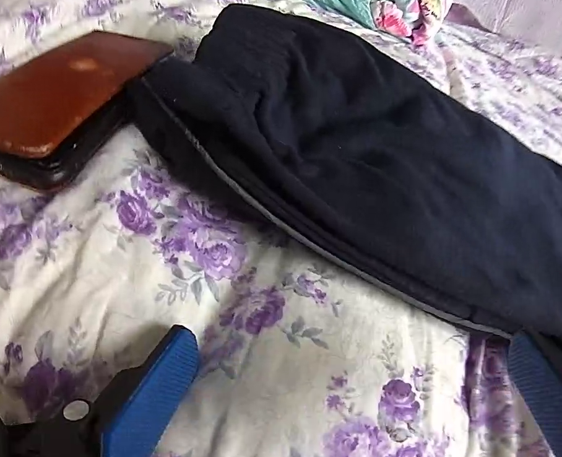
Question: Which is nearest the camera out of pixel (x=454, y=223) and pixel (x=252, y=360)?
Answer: pixel (x=252, y=360)

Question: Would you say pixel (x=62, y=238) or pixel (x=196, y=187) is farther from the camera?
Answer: pixel (x=196, y=187)

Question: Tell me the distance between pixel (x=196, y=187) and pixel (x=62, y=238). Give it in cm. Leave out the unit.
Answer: 6.5

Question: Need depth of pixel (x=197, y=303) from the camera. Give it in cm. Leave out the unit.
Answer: 12.6

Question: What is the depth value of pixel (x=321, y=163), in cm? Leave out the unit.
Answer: 16.9

